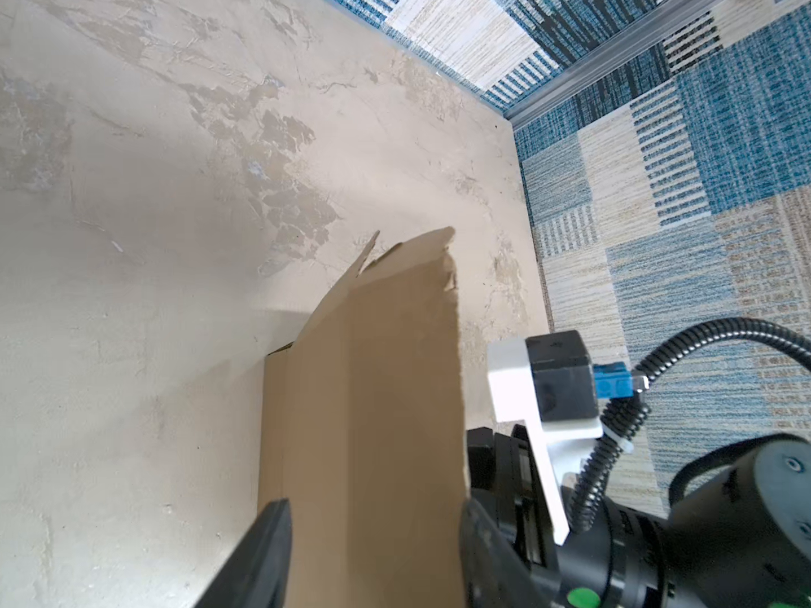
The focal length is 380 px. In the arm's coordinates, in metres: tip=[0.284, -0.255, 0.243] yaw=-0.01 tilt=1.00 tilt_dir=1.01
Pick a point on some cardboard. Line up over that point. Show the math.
Cardboard: pixel (388, 582)
Spot straight below the gripper: (154, 477)
Gap right in the image ~ 0.016 m
Gap up in the image ~ -0.017 m
Image right, in the arm's axes = (cos(yaw), sin(yaw)) = (cos(-0.01), sin(-0.01)) = (1.000, -0.010)
Image up, in the arm's axes = (-sin(yaw), cos(yaw)) = (0.010, 1.000)
Move = gap right * image right + gap up * image up = 0.016 * (1.000, -0.010) + (-0.017) * (0.010, 1.000) = (0.016, -0.017) m
New position = tip + move = (0.284, -0.255) + (0.016, -0.017) = (0.300, -0.272) m
Length of the move = sqrt(0.016**2 + (-0.017)**2) = 0.023 m
Lined up before moving (within 0.02 m)? 0.023 >= 0.02, so no
